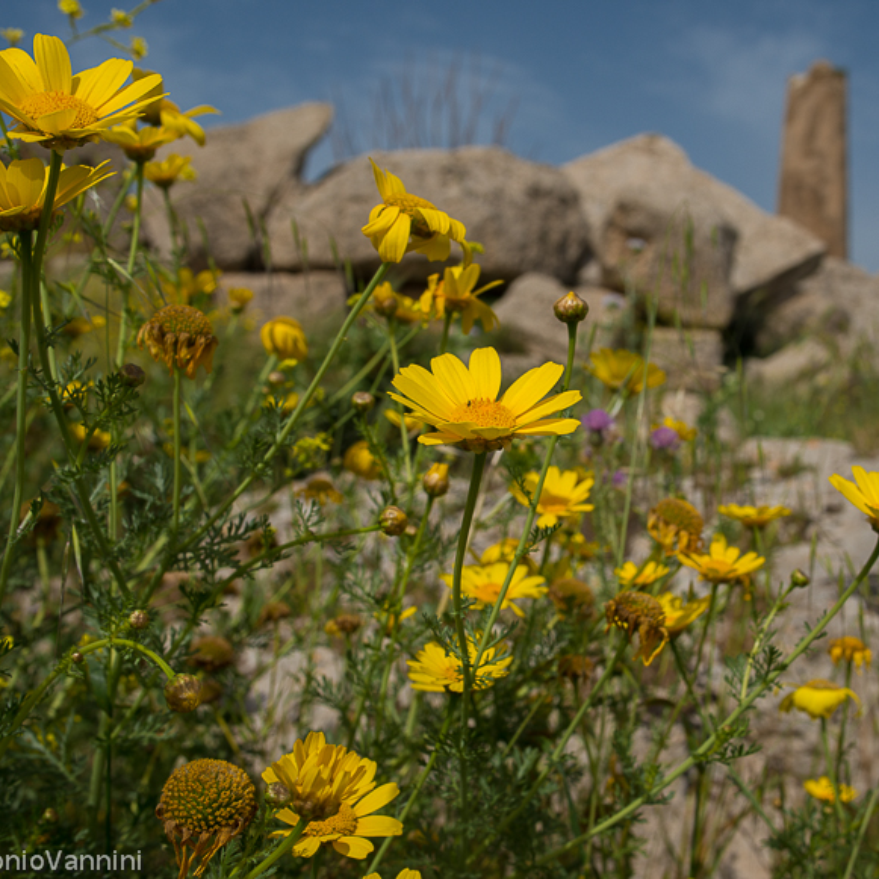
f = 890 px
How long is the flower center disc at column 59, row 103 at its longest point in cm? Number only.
2.1

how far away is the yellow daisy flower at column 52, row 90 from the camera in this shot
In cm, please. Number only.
23.3

